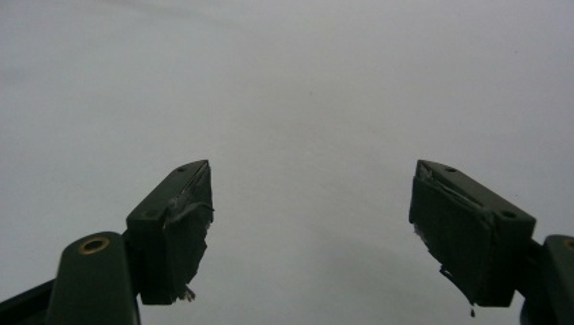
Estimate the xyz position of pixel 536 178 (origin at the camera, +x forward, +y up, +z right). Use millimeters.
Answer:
(158, -9, 135)

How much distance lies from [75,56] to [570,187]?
33.3 centimetres

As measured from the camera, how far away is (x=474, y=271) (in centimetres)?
6.7

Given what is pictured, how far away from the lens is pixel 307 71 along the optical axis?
0.202 m

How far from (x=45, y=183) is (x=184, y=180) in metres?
0.144

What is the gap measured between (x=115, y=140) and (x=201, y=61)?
0.261ft

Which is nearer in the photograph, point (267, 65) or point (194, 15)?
point (267, 65)

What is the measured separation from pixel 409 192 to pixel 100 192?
0.172 metres

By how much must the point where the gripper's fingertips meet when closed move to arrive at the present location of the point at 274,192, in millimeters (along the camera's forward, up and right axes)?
(49, -10, -16)

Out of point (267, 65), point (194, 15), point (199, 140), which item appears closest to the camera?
point (199, 140)

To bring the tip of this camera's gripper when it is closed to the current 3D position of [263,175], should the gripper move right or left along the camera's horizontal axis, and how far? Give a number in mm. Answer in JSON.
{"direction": "left", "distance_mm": 22}

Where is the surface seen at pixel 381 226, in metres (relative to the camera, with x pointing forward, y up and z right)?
(0.149, -0.033, 0.048)

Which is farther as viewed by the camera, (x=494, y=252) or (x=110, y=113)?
(x=110, y=113)

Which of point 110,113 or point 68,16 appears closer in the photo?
point 110,113

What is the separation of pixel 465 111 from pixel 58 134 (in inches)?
10.12

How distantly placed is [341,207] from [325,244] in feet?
0.070

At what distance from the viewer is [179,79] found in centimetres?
20.5

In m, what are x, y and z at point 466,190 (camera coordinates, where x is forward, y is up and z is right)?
(0.073, -0.007, 0.045)

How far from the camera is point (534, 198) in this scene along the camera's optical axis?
0.500ft

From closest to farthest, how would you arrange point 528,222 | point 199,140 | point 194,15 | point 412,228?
point 528,222 → point 412,228 → point 199,140 → point 194,15

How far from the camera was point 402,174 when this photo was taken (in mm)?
163

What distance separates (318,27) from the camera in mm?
222

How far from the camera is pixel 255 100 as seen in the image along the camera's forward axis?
0.192m

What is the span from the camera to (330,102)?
0.188 metres

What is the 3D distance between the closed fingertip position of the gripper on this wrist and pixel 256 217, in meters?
0.054

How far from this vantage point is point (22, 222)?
0.526 feet

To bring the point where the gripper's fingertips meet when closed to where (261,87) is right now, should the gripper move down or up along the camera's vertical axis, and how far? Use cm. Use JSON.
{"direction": "up", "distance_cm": 5.7}
